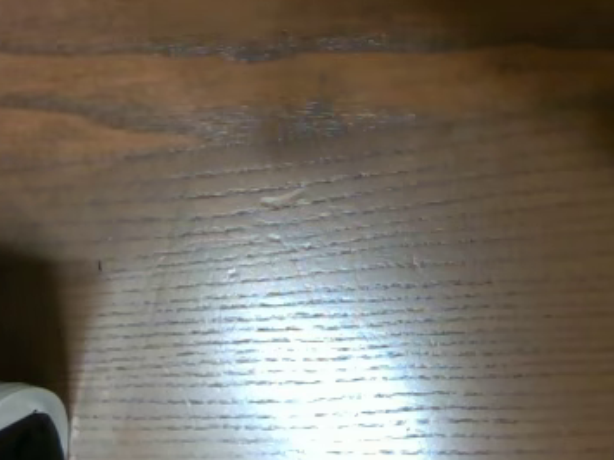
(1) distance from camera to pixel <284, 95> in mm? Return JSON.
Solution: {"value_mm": 151}
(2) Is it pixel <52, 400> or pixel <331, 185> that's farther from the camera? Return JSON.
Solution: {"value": "pixel <52, 400>"}
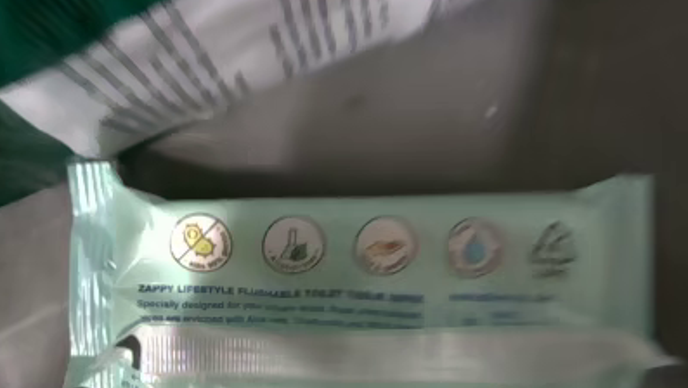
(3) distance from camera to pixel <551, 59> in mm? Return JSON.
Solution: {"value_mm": 138}
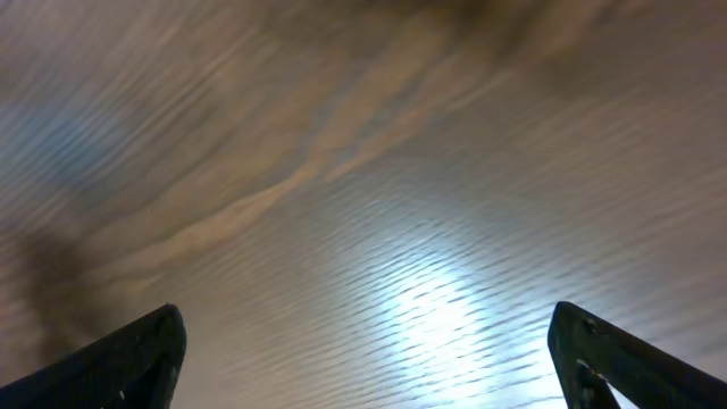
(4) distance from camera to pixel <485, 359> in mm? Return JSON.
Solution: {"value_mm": 203}
